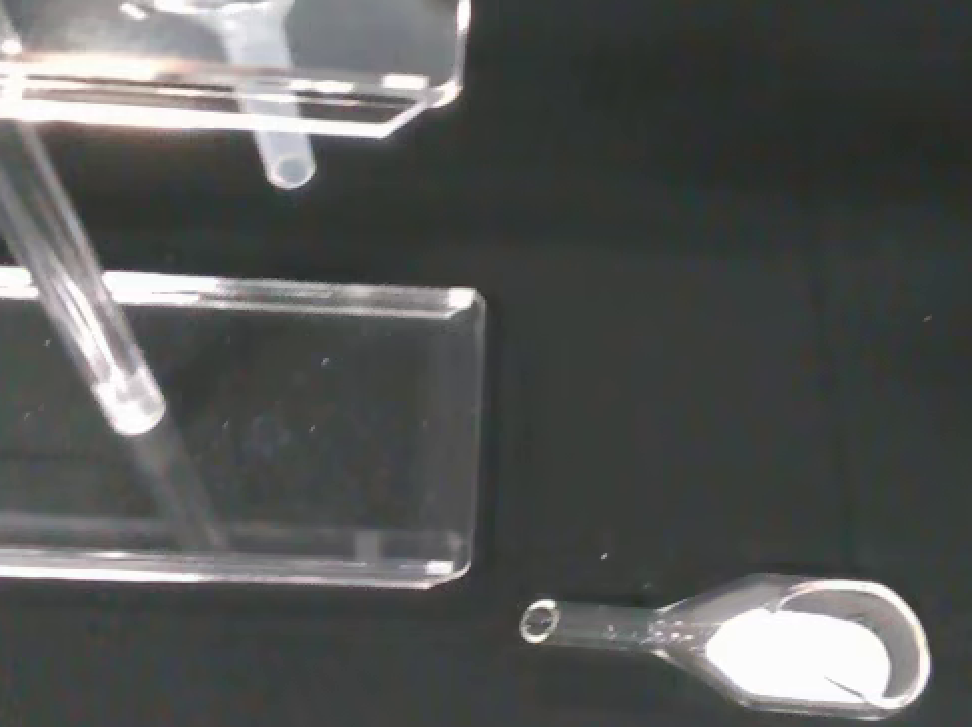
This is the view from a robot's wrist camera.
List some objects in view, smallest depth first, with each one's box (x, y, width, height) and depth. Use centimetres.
1. white powder: [707, 609, 185, 94], 33.0 cm
2. glass weighing funnel: [519, 575, 411, 144], 33.0 cm

